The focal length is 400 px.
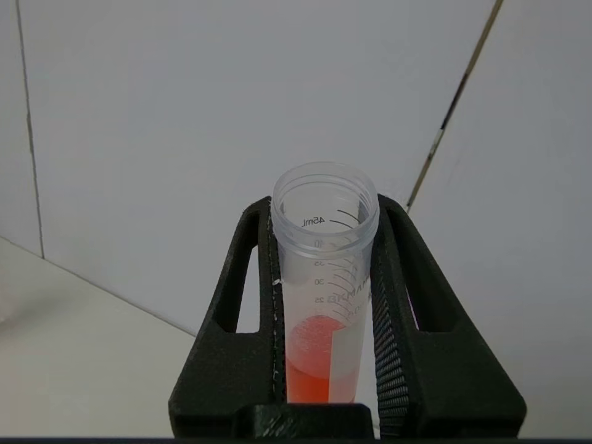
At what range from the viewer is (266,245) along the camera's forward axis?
11.2 centimetres

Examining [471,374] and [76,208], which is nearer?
[471,374]

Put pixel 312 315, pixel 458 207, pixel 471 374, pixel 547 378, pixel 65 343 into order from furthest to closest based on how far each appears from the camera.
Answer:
pixel 65 343 → pixel 547 378 → pixel 458 207 → pixel 312 315 → pixel 471 374

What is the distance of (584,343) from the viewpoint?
319 mm

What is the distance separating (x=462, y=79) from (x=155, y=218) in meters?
0.31

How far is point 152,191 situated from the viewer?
15.94 inches

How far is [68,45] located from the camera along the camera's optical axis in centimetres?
36.7

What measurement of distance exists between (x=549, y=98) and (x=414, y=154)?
0.297 feet

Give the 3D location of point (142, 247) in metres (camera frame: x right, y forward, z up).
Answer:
(-0.171, 0.443, -0.029)

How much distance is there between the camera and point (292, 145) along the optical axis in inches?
13.11

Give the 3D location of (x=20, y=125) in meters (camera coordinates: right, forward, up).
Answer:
(-0.300, 0.430, 0.105)

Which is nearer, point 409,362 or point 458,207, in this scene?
point 409,362

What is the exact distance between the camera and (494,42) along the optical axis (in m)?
0.26

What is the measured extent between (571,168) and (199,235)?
1.044ft

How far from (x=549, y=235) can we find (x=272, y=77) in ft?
0.78

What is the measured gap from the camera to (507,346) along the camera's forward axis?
34.2 cm

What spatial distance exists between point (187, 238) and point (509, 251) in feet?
0.97

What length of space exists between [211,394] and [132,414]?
0.36 metres

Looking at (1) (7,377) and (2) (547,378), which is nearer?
(2) (547,378)

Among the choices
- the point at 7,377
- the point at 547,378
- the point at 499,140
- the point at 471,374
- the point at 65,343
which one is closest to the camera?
the point at 471,374

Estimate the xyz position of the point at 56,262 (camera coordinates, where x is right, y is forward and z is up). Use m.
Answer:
(-0.310, 0.511, -0.052)

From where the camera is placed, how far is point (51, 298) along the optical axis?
1.530ft

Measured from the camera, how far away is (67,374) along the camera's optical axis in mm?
390
